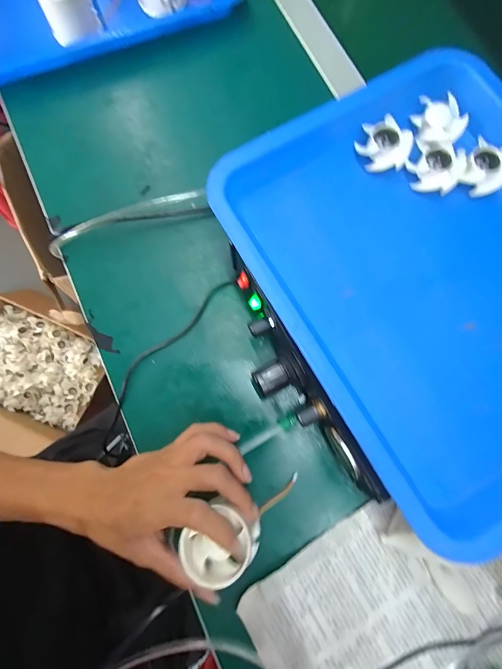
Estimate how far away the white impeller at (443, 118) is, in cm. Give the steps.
Endpoints: (410, 118), (469, 118)
Real size ~ 5.1 cm
Size in the image = 469 - 410 = 59 px
Focal length ~ 340 px
Distance = focal length * real size / size in the image = 340 * 5.1 / 59 = 29.4 cm
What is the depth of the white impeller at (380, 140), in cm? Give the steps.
Endpoints: (353, 144), (413, 144)
Real size ~ 5.0 cm
Size in the image = 413 - 353 = 60 px
Distance = focal length * real size / size in the image = 340 * 5.0 / 60 = 28.3 cm
